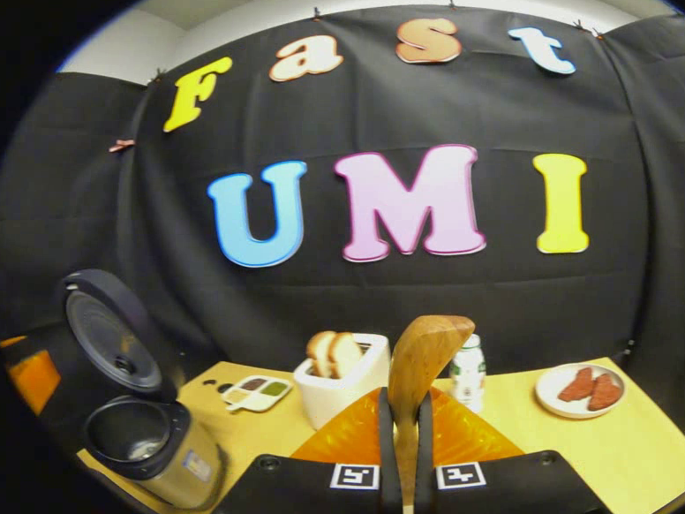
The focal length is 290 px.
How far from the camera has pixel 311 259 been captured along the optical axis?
2.462 feet

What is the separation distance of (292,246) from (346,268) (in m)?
0.163

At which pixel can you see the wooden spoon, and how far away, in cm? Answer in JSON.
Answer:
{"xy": [424, 352], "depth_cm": 10.2}

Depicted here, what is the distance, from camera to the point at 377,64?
66.3 centimetres

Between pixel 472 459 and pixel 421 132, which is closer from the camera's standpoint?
pixel 472 459

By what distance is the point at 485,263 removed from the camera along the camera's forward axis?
0.636 metres

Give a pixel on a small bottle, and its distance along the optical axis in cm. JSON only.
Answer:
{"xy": [468, 370], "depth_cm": 42.5}

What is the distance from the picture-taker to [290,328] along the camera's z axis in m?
0.785

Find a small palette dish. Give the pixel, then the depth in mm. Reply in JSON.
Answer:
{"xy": [256, 392], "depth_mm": 613}

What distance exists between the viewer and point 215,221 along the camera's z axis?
802 millimetres

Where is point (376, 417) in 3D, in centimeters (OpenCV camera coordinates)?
(1.0, 7.4, 9.8)

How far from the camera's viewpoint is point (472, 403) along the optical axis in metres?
0.428

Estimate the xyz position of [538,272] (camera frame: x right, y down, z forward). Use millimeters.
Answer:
(498, 45, 599)

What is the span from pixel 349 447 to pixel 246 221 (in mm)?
788

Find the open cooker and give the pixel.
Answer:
[141,436]

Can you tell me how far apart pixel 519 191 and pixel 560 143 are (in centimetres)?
22.9

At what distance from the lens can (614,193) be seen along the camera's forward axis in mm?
511

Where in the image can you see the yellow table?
[631,458]

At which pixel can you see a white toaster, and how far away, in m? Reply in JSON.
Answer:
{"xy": [342, 379], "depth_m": 0.430}

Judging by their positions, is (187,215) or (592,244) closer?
(592,244)

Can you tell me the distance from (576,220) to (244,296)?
984 mm

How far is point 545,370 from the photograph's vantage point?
506 millimetres

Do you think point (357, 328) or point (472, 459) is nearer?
point (472, 459)
